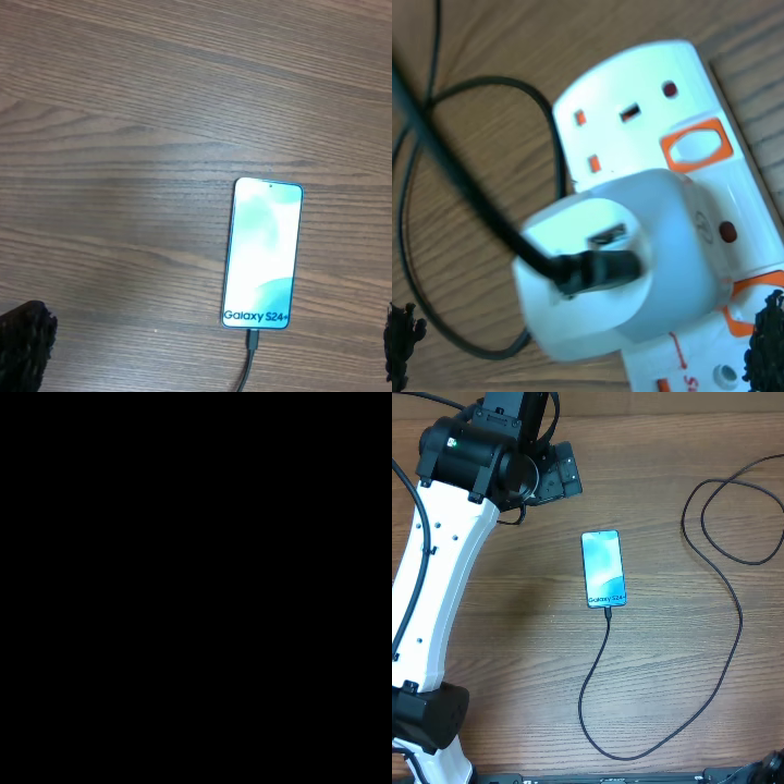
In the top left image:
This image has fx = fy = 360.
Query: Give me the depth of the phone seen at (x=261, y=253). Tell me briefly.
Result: I'd estimate 0.377m.
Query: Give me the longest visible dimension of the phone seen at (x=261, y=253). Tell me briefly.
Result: It's 0.156m long.
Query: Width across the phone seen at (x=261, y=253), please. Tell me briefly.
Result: About 0.075m, judging by the image.
